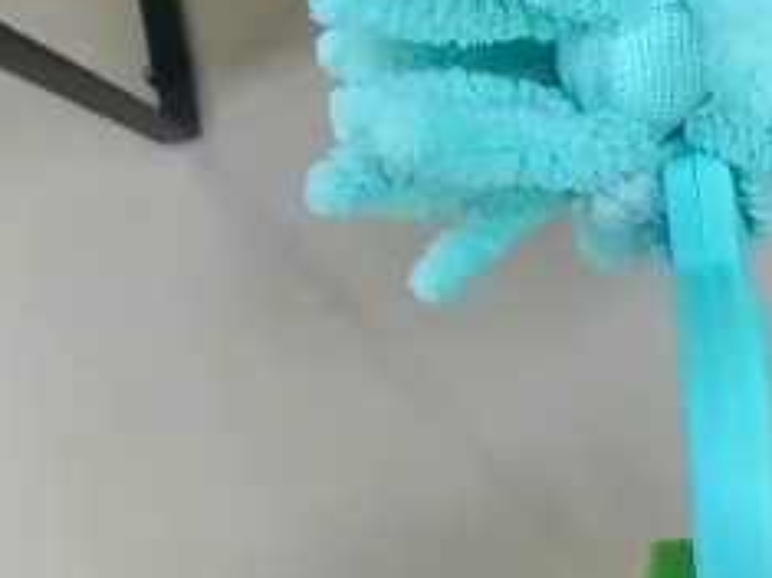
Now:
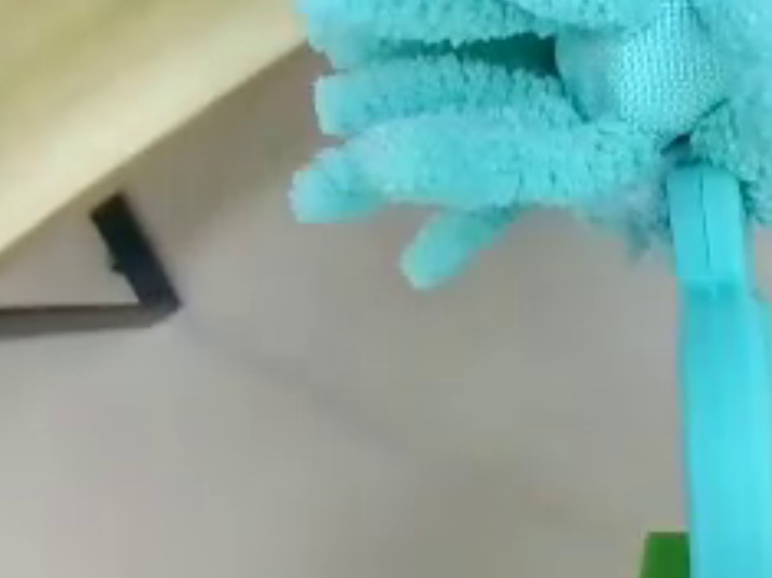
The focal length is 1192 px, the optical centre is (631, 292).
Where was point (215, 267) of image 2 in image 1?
[243, 109]
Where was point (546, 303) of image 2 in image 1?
[557, 245]
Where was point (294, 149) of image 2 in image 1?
hidden
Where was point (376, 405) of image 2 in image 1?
[358, 291]
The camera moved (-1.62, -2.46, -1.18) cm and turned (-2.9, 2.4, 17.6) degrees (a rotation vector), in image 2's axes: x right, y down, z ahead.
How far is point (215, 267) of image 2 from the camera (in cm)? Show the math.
Same point in image 1: (243, 109)
Lens distortion: too large to triangulate
Estimated depth ≈ 34.1 cm
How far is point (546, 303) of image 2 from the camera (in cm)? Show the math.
Same point in image 1: (557, 245)
Lens distortion: small
With the camera's turn undone = (557, 245) rotated by (2.9, -2.4, -17.6) degrees = (487, 217)
Parallax in y = 217 − 303 = -86 px
Pixels from centre = 217 − 292 = -75 px
Depth = (focal length × move down − pixels from centre × move ahead) ÷ parallax = (1192 × (-2.46) − (-75) × (-1.18)) ÷ (-86) = (-2932.32 − 88.5) ÷ (-86) = -3020.82 ÷ (-86) = 35.1 cm
